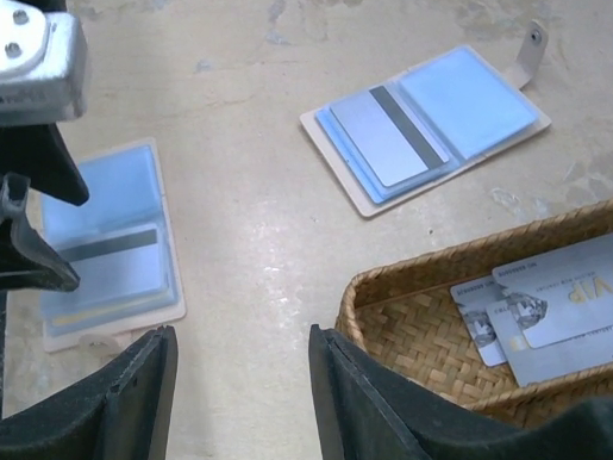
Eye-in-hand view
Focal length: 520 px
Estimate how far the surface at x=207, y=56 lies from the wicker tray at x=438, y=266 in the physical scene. Approx. 29.2 centimetres.
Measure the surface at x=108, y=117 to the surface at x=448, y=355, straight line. Approx. 33.5 centimetres.
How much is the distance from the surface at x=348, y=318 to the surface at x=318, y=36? Approx. 29.2 centimetres.
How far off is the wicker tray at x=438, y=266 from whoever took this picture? Approx. 30.9 centimetres.
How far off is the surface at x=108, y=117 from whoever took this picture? Approx. 44.1 centimetres.
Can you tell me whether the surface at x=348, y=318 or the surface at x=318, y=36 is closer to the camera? The surface at x=348, y=318.
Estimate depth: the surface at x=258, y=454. Approx. 30.9 centimetres.
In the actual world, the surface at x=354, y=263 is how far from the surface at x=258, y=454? Approx. 13.9 centimetres.
